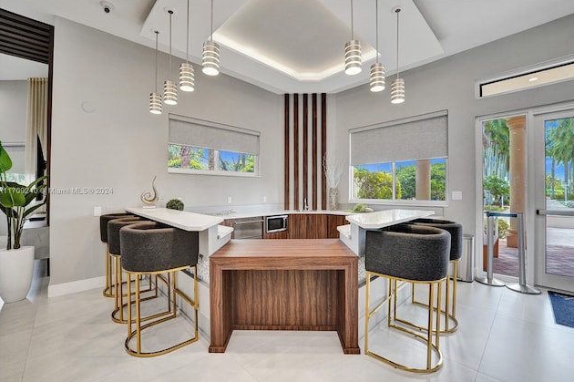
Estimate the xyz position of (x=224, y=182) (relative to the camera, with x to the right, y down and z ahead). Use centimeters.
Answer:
(-113, -15, 483)

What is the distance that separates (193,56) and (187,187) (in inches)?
78.0

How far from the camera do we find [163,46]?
141 inches

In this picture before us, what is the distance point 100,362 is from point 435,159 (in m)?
4.74

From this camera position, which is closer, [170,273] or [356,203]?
[170,273]

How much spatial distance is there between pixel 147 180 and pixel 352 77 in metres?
3.65

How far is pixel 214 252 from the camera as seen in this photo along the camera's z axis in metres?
2.09

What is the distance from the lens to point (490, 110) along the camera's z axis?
11.9ft

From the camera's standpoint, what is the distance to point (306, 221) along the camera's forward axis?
4.99 metres

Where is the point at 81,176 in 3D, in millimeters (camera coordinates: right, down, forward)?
(-2539, -182, 3298)

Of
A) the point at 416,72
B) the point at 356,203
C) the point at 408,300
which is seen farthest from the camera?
the point at 356,203

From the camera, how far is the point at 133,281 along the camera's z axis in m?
3.45

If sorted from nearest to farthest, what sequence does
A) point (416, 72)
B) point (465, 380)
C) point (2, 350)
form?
point (465, 380) → point (2, 350) → point (416, 72)

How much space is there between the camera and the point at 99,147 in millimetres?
3431

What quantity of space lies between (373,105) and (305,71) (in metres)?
1.39

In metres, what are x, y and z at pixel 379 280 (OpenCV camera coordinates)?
(0.86, 0.83, 2.46)

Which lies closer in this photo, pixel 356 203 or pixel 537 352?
pixel 537 352

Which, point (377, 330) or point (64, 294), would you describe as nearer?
point (377, 330)

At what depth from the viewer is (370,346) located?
82.5 inches

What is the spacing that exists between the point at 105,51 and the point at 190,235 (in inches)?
118

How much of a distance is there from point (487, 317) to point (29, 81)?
303 inches

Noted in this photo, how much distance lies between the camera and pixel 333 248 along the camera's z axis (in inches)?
87.2

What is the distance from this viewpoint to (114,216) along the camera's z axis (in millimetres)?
3202
